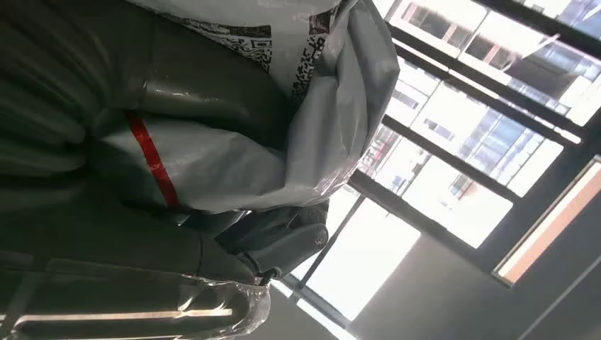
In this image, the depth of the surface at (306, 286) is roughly 165.4 cm.
